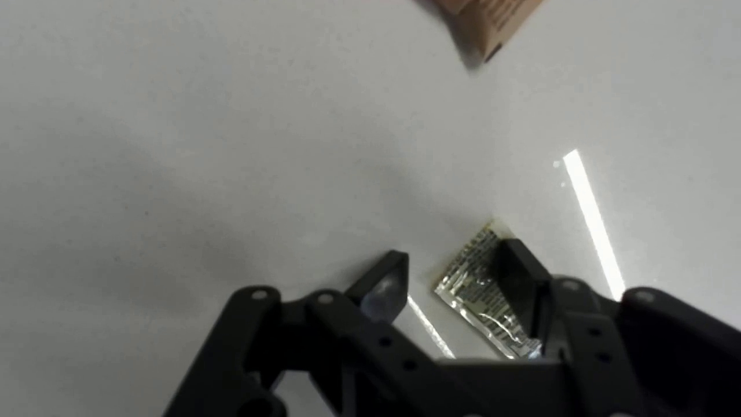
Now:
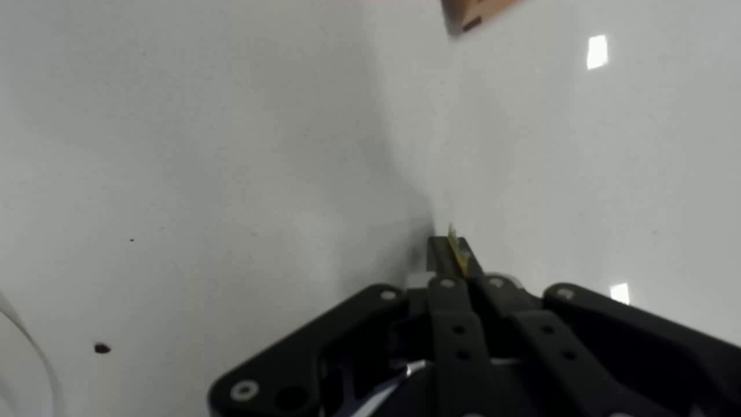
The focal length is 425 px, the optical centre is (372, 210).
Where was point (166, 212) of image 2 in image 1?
hidden
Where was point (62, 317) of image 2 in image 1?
out of view
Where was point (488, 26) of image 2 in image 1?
[506, 47]
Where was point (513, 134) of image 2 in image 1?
[550, 144]
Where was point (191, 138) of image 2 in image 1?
[229, 277]
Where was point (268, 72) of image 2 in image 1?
[289, 181]
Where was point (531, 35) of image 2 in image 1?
[549, 41]
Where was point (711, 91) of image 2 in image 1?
[724, 33]
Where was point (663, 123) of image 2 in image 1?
[685, 80]
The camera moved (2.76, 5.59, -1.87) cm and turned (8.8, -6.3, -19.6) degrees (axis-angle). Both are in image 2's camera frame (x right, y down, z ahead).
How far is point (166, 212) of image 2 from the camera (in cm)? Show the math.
In image 1: hidden, so can't triangulate
Estimated depth ≈ 16.7 cm
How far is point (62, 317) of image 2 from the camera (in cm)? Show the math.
In image 1: out of view, so can't triangulate
Estimated depth ≈ 17.7 cm
